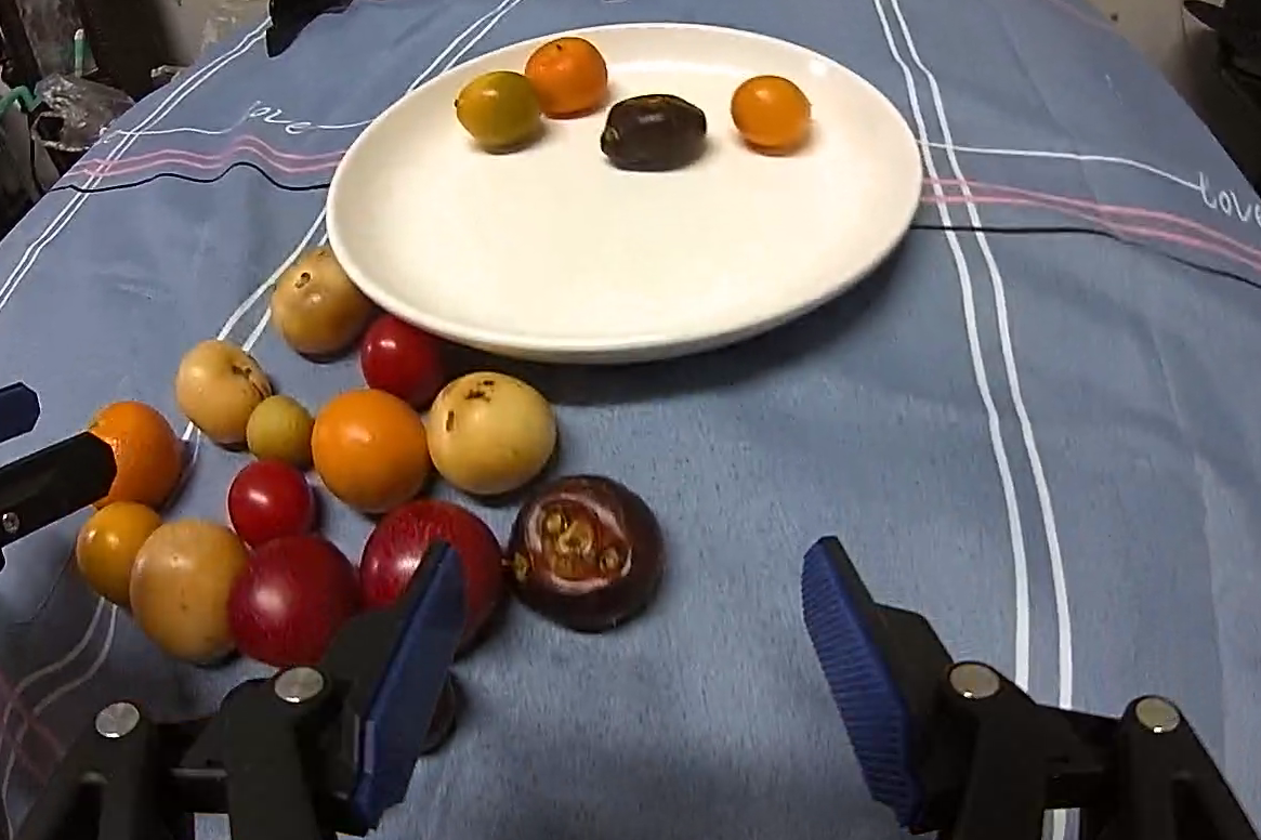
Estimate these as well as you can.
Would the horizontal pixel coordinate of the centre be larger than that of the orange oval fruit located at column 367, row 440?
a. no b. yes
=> b
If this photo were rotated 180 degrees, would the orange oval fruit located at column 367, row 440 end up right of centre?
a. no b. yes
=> b
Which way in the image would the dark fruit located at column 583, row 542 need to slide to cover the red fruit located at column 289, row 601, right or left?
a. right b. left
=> b
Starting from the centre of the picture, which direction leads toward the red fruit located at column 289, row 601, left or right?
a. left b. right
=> a
